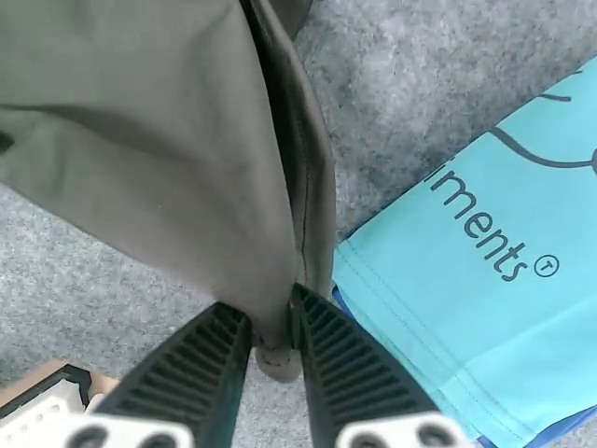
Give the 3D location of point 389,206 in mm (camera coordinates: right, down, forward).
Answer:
(39, -8, 199)

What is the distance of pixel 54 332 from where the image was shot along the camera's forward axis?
0.233 metres

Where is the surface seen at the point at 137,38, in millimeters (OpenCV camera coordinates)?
(-72, -78, 178)

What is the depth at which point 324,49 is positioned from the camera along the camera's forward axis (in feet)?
0.685

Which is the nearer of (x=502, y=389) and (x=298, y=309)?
(x=298, y=309)

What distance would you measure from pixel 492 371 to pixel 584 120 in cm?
12.6

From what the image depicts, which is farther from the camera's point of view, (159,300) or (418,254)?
(159,300)

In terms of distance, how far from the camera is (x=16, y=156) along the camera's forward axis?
184 millimetres

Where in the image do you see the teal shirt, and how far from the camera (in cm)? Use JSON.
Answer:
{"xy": [466, 271], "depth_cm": 20.1}

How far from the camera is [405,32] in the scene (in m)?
0.211

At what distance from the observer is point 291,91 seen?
17.5 cm

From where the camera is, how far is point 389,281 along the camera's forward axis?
0.660ft

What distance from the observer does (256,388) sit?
258 millimetres

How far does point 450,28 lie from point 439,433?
0.200 m

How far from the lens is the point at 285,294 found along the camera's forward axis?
0.135 meters

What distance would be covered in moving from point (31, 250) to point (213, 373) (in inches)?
7.01

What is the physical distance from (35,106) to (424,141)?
0.187m

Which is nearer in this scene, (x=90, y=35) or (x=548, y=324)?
(x=90, y=35)
